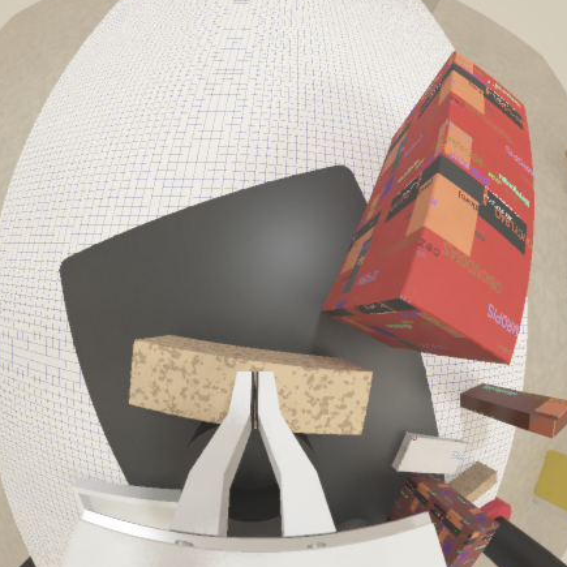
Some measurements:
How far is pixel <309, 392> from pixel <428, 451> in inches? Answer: 6.6 inches
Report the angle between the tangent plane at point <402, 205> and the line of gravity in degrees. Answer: 0 deg
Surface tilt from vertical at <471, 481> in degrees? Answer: 1 deg
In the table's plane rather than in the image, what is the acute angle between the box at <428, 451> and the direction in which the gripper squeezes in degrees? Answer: 20 deg
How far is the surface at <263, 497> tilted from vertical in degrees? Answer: 0 deg
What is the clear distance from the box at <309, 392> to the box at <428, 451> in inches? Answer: 3.3 inches
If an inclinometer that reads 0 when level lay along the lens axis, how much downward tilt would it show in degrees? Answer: 80 deg
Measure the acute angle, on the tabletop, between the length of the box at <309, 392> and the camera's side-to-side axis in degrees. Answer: 7 deg
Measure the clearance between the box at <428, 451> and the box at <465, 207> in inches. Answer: 3.3 inches
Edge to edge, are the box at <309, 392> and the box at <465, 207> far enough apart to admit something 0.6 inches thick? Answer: Yep
